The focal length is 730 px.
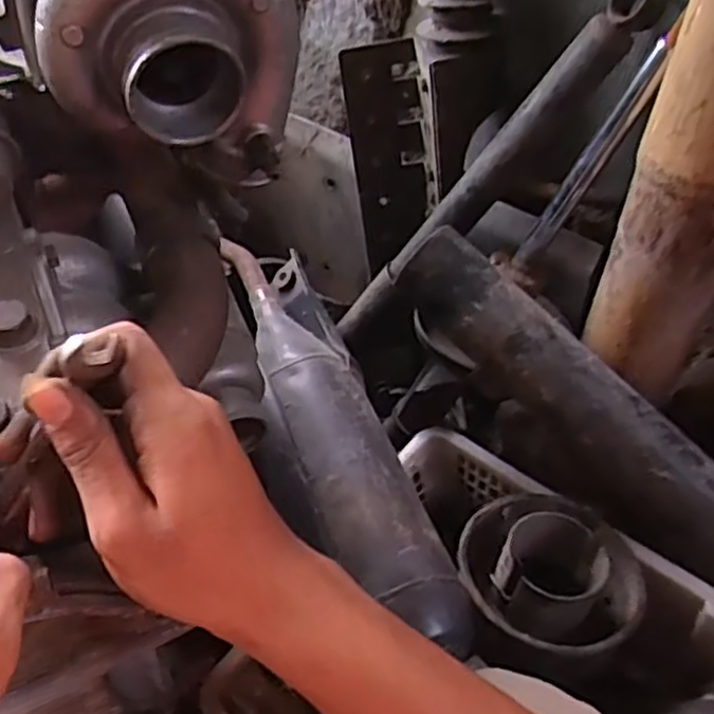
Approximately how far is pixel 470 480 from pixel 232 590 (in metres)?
0.505

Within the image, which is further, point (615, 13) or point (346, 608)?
point (615, 13)

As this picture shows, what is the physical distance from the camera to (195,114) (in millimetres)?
387

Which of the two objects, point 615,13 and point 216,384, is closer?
point 216,384

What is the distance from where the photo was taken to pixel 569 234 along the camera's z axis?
0.745m

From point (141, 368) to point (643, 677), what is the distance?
63.8cm

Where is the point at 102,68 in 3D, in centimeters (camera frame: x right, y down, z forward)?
(-12.8, -14.5, 36.7)

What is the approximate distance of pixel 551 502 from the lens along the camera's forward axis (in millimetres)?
636

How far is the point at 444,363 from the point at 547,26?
313 mm

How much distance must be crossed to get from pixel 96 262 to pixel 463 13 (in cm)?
38.9

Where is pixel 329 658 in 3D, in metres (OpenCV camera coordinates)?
(-0.011, 0.116, 0.282)

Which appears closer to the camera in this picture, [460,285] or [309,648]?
[309,648]

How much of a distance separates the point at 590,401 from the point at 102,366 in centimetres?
43.5

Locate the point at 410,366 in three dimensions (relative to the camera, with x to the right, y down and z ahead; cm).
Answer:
(6.9, 1.2, 93.4)

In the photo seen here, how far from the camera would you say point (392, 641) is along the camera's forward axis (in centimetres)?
29.2

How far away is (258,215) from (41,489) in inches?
32.97

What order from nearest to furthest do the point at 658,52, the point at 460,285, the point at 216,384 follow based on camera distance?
the point at 216,384 < the point at 658,52 < the point at 460,285

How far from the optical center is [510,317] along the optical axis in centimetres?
61.9

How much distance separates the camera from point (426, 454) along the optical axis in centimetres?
75.8

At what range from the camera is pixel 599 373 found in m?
0.606

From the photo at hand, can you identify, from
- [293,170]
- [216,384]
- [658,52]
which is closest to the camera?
[216,384]

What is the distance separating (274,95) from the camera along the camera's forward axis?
1.338ft

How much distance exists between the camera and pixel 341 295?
104.3 cm
